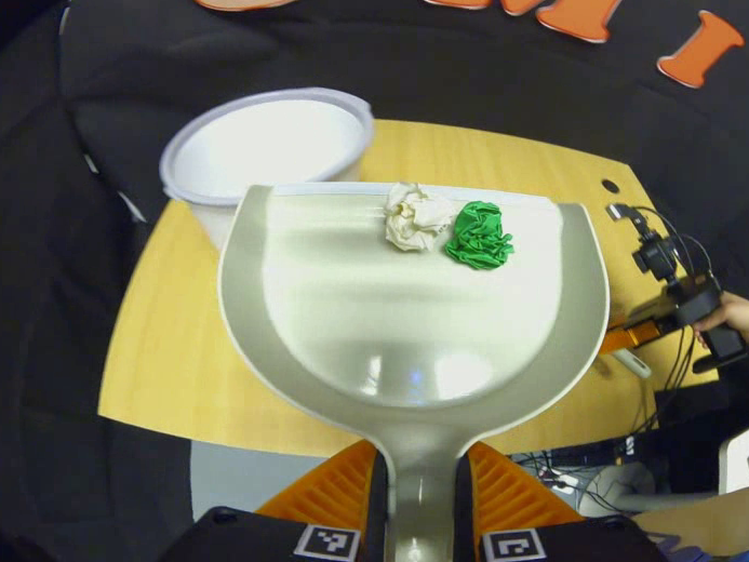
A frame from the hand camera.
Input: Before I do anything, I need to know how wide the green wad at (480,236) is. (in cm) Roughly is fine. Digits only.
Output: 4
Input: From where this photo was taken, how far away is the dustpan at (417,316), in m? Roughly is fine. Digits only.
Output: 0.17
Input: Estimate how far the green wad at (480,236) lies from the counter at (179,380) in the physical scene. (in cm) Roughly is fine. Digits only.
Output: 44
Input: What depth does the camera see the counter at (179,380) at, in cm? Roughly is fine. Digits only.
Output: 37
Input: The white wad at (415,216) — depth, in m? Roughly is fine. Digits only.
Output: 0.16
